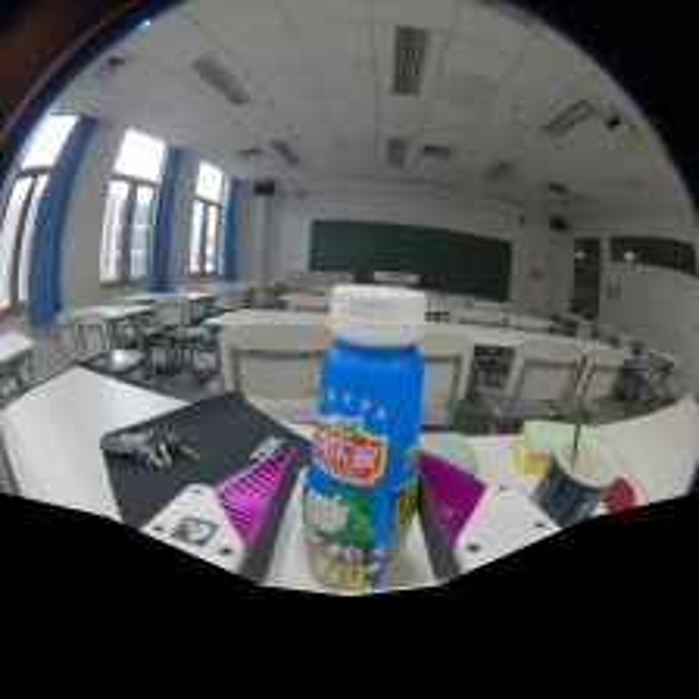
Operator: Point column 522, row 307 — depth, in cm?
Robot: 599.6 cm
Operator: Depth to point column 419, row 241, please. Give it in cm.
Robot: 574.0 cm
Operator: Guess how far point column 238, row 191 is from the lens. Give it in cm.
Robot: 513.2 cm
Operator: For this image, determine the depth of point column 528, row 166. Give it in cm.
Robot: 284.0 cm
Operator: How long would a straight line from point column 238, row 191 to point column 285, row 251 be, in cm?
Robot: 188.8 cm
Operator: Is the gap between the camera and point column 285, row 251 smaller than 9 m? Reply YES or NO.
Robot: YES
